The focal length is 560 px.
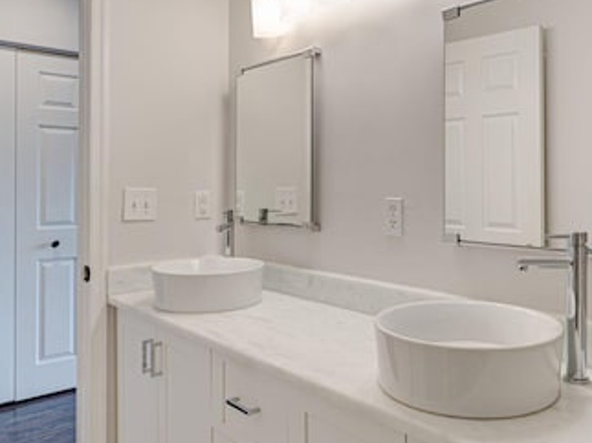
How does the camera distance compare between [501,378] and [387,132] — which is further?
[387,132]

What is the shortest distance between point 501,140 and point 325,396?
2.35ft

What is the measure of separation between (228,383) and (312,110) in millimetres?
904

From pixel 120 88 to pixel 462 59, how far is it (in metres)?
1.26

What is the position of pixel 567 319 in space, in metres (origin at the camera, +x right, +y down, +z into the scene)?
(0.54, 0.19, 1.08)

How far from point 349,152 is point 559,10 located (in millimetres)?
771

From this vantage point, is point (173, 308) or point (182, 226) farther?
point (182, 226)

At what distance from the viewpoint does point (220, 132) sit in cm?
231

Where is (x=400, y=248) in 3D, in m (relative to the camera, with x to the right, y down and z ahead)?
(0.31, 0.07, 1.61)

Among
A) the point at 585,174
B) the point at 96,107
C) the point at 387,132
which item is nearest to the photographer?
the point at 585,174

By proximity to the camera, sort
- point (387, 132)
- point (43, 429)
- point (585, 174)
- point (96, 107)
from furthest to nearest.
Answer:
point (43, 429) → point (96, 107) → point (387, 132) → point (585, 174)

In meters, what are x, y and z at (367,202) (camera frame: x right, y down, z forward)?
(0.22, -0.06, 1.70)

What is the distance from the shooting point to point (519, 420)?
943 millimetres

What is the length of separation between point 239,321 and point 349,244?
0.41m

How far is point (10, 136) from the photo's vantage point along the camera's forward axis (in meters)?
3.06

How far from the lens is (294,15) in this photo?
1.93 m

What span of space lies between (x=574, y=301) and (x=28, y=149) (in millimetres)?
2900

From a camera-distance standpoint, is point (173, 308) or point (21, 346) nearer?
point (173, 308)

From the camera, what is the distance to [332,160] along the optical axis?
5.99ft

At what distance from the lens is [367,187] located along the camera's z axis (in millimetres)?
1702

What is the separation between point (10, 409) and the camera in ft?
10.3

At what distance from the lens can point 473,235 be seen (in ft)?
4.54

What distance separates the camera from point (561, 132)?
3.89 feet
